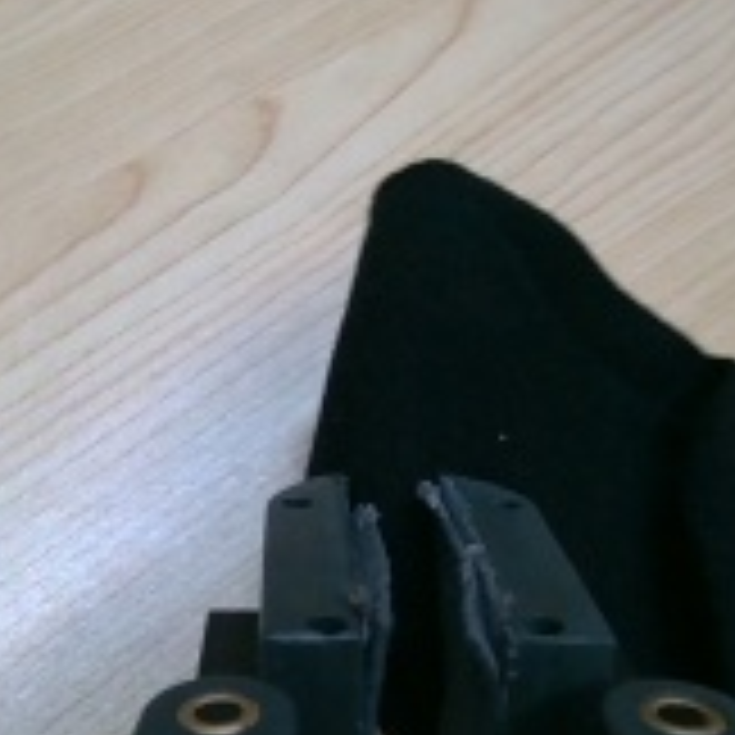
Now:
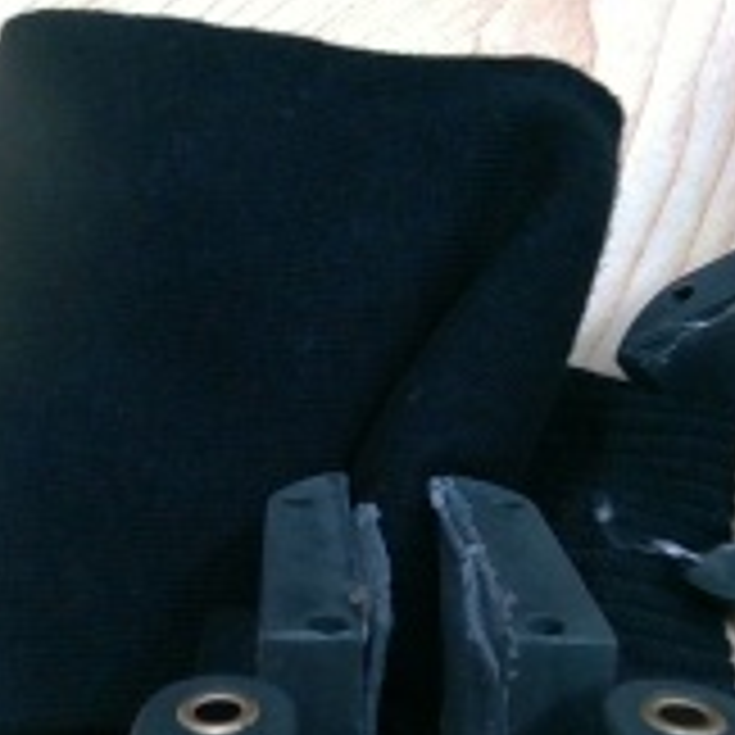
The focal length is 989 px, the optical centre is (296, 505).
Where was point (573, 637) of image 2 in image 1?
on the gripper
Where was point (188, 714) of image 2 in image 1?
on the gripper
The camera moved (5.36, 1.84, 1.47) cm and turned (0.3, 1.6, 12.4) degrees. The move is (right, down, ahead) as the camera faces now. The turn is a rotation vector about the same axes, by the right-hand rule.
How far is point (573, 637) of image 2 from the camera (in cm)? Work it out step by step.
In image 1: it moves with the camera, so can't triangulate
Estimated depth ≈ 7.4 cm
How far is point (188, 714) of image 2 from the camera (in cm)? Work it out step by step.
In image 1: it moves with the camera, so can't triangulate
Estimated depth ≈ 7.2 cm
